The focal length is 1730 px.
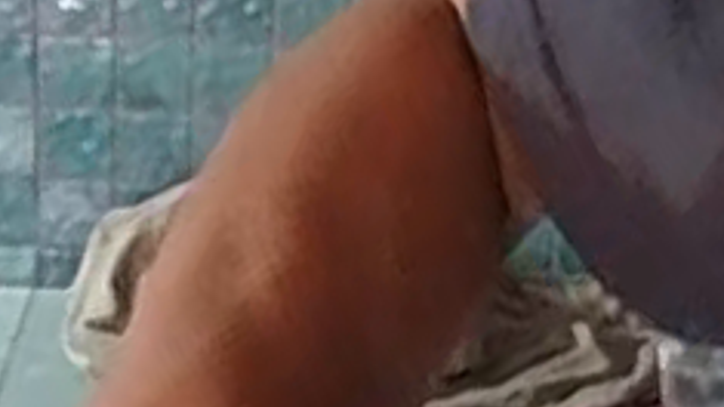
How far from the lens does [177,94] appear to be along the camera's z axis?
1.158 m

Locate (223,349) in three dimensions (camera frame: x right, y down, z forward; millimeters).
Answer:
(-26, 27, 323)

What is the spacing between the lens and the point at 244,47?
3.773 ft

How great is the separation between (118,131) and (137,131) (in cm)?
1.2

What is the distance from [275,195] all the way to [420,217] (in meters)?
0.036

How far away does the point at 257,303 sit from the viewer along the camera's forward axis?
33.7cm

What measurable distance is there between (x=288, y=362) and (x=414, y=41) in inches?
4.00

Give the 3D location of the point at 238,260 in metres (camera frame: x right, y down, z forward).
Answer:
(-0.025, 0.012, 0.349)

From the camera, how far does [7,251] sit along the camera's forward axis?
1.193m

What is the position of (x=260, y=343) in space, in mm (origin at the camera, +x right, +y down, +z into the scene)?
(-19, 27, 332)

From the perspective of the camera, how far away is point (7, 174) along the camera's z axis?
1.181m

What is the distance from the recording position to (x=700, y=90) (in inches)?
14.15

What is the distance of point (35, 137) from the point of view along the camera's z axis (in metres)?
1.176

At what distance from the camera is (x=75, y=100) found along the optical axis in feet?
3.839

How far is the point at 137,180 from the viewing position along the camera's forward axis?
3.859 feet
